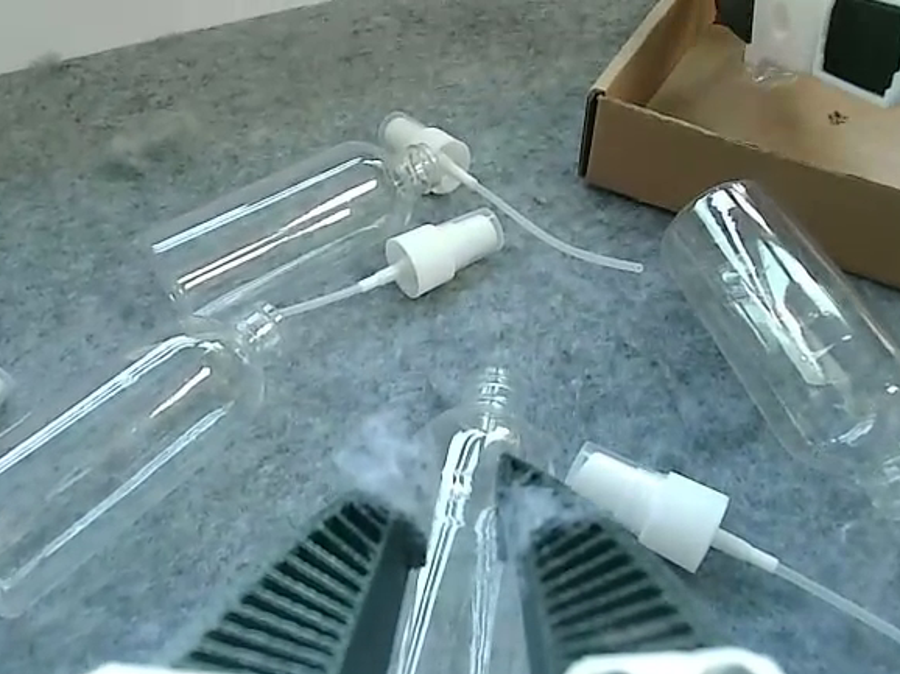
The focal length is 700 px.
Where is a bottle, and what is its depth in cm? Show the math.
Pixel: (846, 400)
Endpoints: (758, 405), (868, 311)
Size in the image = sqrt((868 - 758)^2 + (405 - 311)^2) = 145 px
Actual size ≈ 4.1 cm
Depth = focal length * actual size / size in the image = 700 * 4.1 / 145 = 19.8 cm
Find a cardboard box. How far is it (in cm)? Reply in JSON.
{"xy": [681, 123], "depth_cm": 25.1}
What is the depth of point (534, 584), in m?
0.101
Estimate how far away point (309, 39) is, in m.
0.385
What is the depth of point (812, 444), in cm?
20.8
